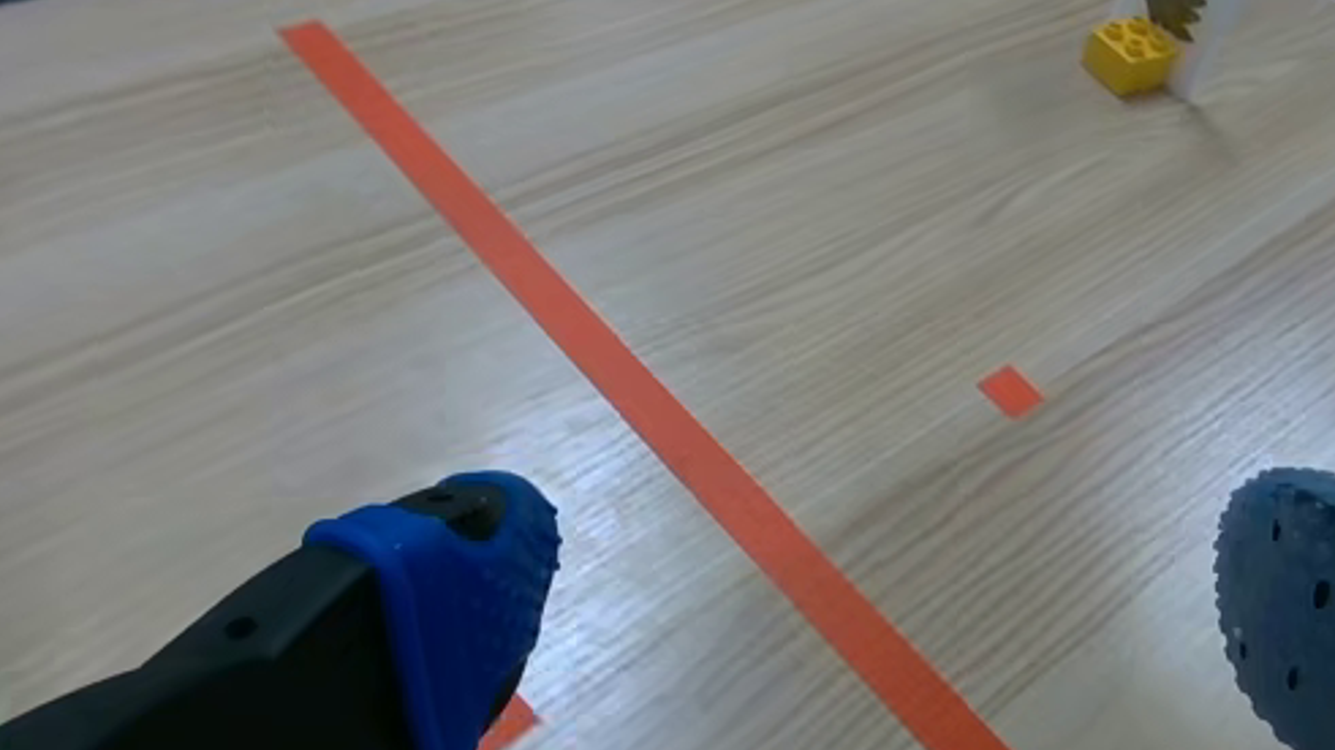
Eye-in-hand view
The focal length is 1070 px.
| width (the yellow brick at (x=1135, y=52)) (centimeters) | 4 |
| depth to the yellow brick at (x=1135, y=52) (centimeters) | 52 |
